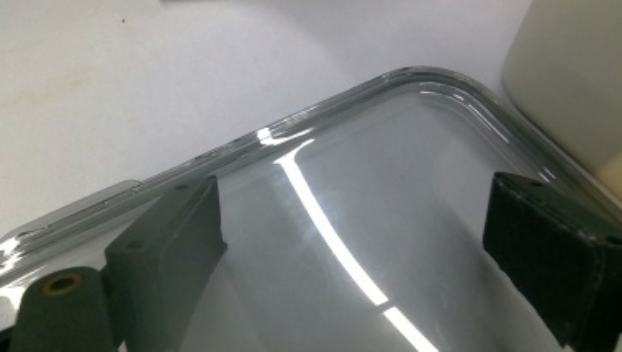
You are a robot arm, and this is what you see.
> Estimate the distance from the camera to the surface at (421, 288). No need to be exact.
Approx. 10 centimetres
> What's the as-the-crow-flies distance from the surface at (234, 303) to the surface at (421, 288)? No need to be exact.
Approx. 5 centimetres
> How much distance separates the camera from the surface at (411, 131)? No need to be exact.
Approx. 13 centimetres
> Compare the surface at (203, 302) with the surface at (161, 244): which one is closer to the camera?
The surface at (161, 244)
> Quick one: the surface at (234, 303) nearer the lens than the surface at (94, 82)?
Yes
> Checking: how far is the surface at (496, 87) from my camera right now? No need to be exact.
Approx. 14 centimetres
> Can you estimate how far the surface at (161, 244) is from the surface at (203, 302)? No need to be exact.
Approx. 4 centimetres
